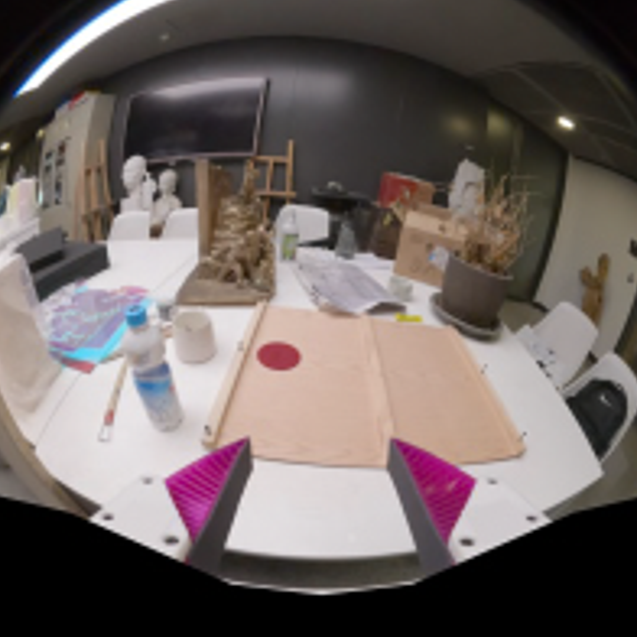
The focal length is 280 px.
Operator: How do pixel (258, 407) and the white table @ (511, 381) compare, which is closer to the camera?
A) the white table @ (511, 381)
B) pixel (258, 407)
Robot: B
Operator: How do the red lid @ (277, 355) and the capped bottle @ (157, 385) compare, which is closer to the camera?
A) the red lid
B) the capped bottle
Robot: B
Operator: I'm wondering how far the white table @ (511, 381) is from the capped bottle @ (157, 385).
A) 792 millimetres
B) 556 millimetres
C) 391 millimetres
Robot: A
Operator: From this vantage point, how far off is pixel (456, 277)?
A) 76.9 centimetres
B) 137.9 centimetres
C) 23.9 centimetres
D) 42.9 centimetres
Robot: A
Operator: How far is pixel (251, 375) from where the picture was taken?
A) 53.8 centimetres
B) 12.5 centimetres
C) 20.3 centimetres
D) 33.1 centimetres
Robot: A
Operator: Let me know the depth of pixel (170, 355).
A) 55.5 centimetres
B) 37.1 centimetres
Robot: A
